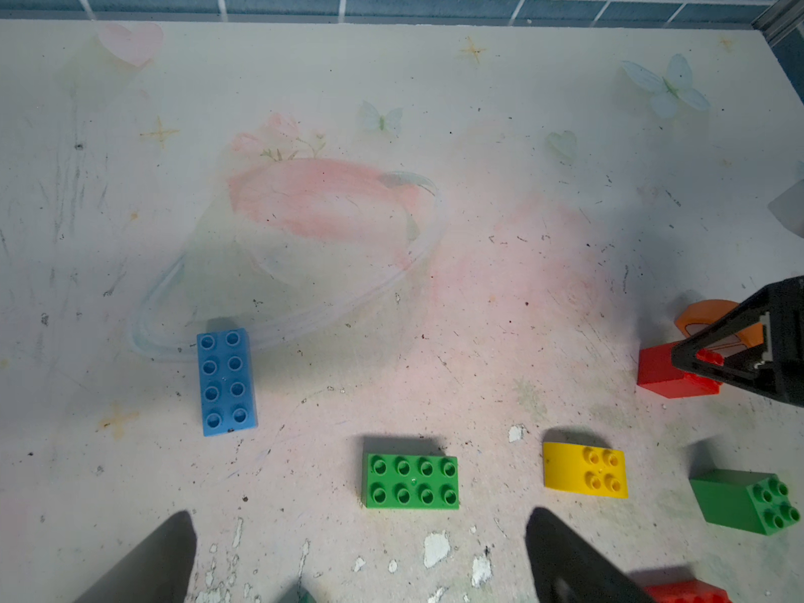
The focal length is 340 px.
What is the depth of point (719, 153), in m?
0.392
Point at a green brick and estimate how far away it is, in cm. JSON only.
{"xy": [406, 480], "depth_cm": 22.4}
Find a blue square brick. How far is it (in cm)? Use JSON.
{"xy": [228, 411], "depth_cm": 21.8}
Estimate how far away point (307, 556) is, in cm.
22.2
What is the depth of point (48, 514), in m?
0.206
